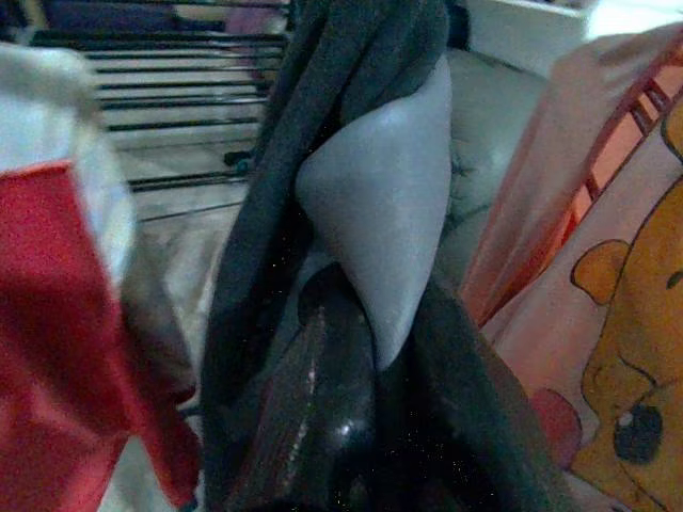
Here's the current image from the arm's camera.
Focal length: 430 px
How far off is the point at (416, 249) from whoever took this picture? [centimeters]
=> 6.9 cm.
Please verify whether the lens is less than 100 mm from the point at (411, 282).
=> Yes.
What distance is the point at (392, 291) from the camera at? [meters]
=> 0.067 m.
